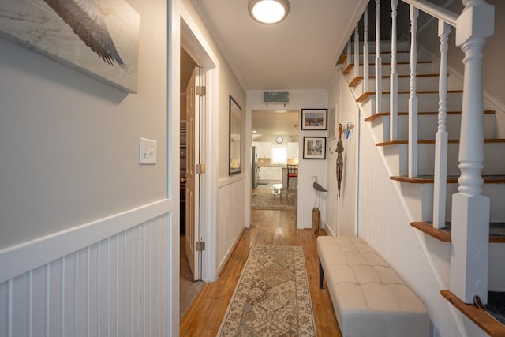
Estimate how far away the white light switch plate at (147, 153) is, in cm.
110.8
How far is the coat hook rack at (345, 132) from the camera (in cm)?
286.8
